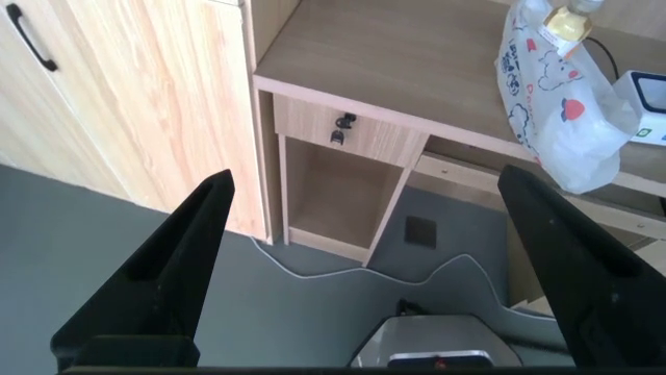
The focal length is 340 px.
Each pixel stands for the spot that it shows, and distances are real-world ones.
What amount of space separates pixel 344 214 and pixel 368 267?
19.2cm

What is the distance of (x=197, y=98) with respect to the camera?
618 millimetres

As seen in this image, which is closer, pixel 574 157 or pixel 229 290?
pixel 574 157

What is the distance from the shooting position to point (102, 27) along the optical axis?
1.779 feet

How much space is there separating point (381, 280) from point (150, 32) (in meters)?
0.872

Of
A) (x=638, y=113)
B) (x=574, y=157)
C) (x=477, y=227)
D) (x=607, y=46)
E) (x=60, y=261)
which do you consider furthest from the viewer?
(x=477, y=227)

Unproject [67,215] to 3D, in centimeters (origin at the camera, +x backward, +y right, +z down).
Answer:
(-109.0, -85.5, 5.9)

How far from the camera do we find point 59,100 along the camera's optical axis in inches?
28.68

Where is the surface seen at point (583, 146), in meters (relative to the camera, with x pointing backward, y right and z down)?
(-0.429, 0.318, -0.064)

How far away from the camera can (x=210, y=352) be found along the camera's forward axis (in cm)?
91.6

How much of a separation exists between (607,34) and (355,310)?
0.925 metres

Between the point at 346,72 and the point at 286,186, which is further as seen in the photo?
the point at 286,186

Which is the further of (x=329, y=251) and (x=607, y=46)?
(x=329, y=251)

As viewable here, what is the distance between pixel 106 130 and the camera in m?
0.772

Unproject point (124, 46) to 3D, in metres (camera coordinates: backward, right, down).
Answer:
(-0.561, -0.347, -0.250)

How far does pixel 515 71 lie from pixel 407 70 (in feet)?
0.562

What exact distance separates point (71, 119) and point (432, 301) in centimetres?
107.2

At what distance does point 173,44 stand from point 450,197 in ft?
3.414

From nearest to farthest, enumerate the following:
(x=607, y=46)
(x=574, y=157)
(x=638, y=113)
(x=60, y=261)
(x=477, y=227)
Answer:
(x=574, y=157), (x=638, y=113), (x=607, y=46), (x=60, y=261), (x=477, y=227)

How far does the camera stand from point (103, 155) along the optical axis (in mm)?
866

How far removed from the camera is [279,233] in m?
1.080

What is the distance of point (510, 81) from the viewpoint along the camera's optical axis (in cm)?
54.4

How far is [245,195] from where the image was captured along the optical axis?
2.780ft
